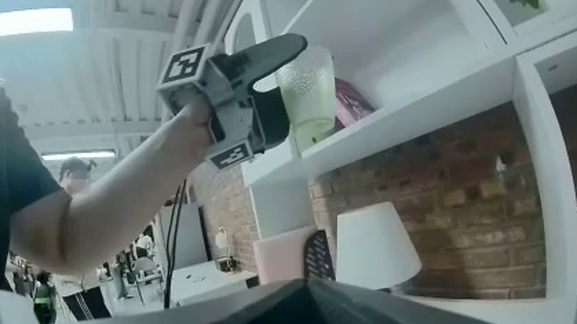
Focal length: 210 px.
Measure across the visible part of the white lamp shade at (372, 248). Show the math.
True size ~ 16.9 cm
Edge pixels: (338, 258), (408, 238)
Apparent size = sqrt((408 - 338)**2 + (258 - 238)**2) = 73 px
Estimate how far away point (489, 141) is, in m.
0.40
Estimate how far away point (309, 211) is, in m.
0.78
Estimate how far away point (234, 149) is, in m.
0.23
